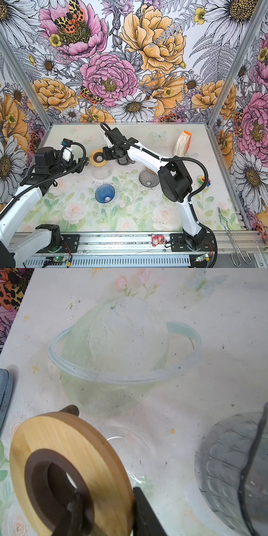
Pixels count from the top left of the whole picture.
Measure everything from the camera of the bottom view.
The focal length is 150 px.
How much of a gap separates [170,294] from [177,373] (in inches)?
4.41

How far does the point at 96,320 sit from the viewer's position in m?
0.269

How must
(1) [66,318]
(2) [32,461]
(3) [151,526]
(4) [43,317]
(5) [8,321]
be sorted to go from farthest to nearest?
(5) [8,321]
(4) [43,317]
(1) [66,318]
(2) [32,461]
(3) [151,526]

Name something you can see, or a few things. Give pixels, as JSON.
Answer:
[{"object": "wooden ring lid", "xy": [65, 435]}]

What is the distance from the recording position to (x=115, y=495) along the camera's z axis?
2.83 inches

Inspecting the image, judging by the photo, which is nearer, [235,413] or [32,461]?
[32,461]

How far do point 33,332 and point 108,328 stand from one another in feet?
0.649

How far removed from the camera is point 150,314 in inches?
9.46

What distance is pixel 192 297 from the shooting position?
0.744 feet

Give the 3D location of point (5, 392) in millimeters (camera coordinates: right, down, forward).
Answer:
(-283, -21, 289)

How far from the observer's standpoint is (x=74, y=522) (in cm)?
6.0

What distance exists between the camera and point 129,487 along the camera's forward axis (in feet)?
0.252

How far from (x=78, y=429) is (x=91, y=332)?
0.778ft

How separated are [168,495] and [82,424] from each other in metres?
0.163

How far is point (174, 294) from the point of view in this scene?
0.769 ft

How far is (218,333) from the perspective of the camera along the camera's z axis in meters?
0.210

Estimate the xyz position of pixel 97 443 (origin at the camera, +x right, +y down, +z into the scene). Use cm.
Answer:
(-2.0, 2.1, 7.5)

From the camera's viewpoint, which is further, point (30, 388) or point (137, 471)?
point (30, 388)
